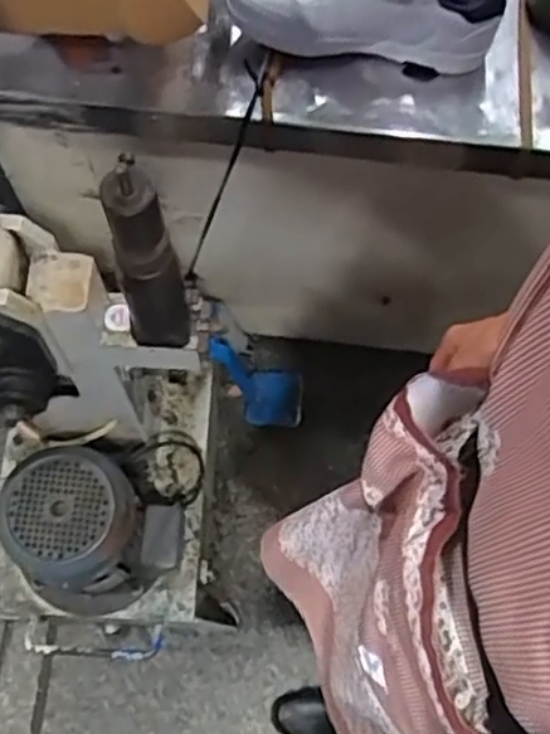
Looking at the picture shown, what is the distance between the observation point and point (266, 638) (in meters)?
1.316

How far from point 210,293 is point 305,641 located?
1.960 feet

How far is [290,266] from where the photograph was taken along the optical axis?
126.5 centimetres

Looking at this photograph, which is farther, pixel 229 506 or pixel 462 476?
pixel 229 506

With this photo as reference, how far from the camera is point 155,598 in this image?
1.104 metres

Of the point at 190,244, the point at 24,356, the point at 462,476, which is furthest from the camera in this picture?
the point at 190,244

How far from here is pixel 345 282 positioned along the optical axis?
1.290m

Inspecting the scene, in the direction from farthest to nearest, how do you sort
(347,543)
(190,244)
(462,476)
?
1. (190,244)
2. (347,543)
3. (462,476)

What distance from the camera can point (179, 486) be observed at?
3.830 feet

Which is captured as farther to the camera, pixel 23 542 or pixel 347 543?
pixel 23 542

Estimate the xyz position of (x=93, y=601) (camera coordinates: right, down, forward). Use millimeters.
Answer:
(-249, 322, 1083)

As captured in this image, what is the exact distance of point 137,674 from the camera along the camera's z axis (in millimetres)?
1289

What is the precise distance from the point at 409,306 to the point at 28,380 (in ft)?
2.268

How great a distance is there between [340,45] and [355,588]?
0.552m

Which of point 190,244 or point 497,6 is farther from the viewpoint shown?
point 190,244

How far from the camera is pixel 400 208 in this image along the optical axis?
1062 millimetres

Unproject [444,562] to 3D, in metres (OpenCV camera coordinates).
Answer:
(0.102, 0.118, 0.485)

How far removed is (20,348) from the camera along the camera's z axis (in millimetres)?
769

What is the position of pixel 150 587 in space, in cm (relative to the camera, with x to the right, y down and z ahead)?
(-17.3, 30.6, 109.8)

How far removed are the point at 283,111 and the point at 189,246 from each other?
1.132 ft

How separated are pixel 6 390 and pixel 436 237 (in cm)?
61.3

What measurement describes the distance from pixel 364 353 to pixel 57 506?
684 mm

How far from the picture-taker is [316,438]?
1454 mm
